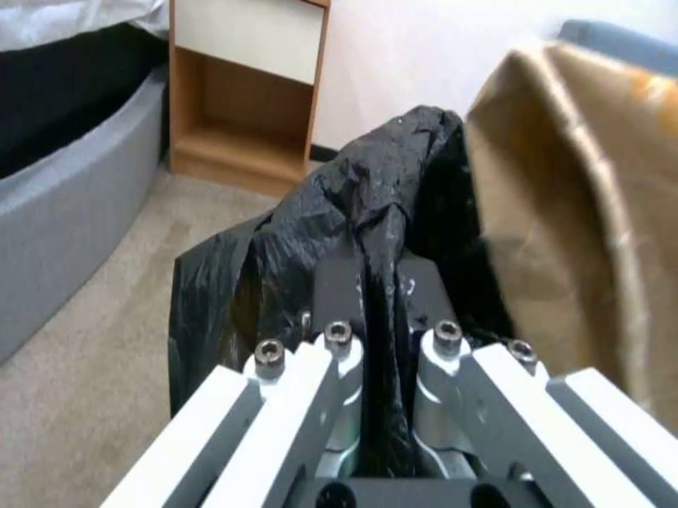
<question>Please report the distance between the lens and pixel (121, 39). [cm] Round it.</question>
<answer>77 centimetres</answer>
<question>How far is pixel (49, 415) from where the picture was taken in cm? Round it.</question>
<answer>47 centimetres</answer>
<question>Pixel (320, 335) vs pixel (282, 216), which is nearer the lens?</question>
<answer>pixel (320, 335)</answer>
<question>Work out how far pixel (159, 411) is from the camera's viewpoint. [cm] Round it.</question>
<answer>52 centimetres</answer>
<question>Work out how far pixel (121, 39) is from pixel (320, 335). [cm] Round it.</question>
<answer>91 centimetres</answer>
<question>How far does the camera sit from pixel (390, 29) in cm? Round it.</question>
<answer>121 centimetres</answer>
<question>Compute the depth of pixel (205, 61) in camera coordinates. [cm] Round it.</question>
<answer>116 centimetres</answer>
